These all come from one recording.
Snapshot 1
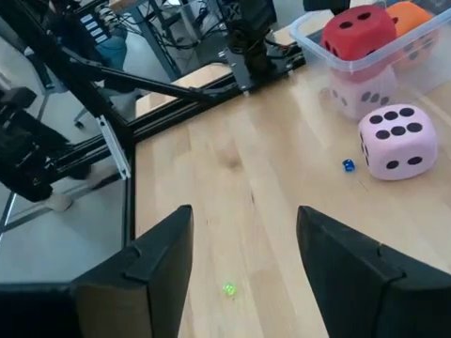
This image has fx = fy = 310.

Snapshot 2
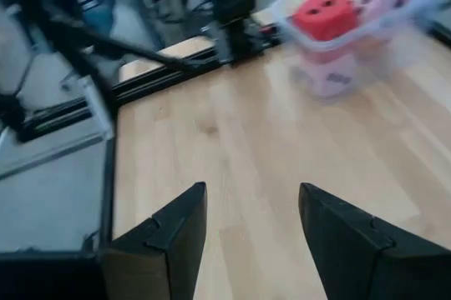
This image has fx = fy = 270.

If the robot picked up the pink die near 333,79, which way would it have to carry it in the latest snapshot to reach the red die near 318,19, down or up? up
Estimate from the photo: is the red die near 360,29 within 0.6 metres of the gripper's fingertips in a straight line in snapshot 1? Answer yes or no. yes
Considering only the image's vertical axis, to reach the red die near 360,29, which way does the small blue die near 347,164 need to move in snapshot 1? up
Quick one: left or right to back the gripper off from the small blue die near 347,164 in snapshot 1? left
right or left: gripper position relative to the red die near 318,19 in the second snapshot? left
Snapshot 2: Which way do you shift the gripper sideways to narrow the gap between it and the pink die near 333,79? right
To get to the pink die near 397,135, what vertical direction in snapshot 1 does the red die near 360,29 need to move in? down
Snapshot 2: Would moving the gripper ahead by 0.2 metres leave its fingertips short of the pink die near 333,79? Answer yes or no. yes
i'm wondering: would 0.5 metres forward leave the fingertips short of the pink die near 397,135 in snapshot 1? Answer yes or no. no
